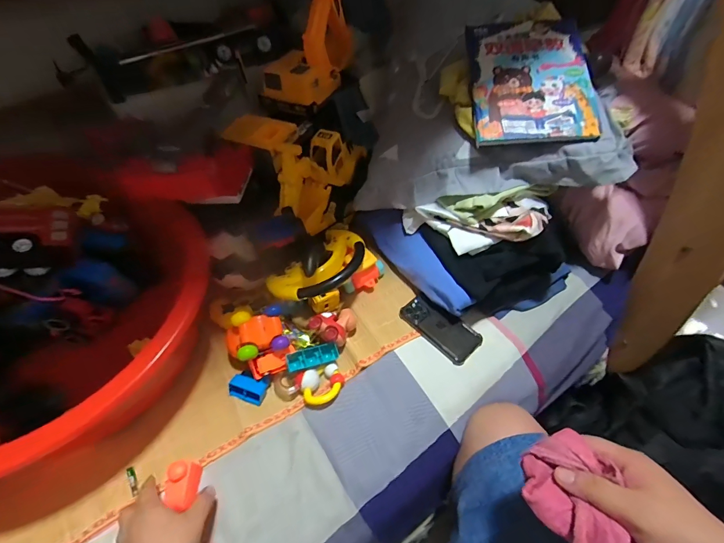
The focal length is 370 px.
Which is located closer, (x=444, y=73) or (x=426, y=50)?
(x=444, y=73)

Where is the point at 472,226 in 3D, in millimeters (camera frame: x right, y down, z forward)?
(194, -80, 642)

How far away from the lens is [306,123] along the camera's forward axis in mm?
986

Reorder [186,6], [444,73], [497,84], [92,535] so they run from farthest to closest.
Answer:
[186,6] > [444,73] > [497,84] > [92,535]

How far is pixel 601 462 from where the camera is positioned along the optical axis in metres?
0.35

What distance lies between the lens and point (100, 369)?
0.66m

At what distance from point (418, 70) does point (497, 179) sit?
1.200 feet

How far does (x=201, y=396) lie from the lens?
25.17 inches

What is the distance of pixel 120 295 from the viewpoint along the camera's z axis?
70.0 centimetres

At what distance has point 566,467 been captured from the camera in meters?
0.34

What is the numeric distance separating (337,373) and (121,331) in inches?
16.76

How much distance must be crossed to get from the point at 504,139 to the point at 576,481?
1.554 feet

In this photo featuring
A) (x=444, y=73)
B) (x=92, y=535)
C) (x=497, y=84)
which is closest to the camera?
(x=92, y=535)

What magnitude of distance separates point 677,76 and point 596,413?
76.6 cm

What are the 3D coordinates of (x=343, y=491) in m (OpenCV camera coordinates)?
(-0.027, 0.326, 0.541)

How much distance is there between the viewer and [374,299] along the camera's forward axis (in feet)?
2.39

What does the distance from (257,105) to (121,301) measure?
646 mm

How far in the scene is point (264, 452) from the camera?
1.844 feet

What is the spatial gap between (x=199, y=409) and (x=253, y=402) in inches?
4.04

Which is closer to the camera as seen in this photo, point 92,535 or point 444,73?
point 92,535

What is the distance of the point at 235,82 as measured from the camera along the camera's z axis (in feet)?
3.01

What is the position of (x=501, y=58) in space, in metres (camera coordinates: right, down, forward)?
(0.252, -0.386, 0.663)

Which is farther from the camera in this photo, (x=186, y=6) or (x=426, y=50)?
(x=186, y=6)
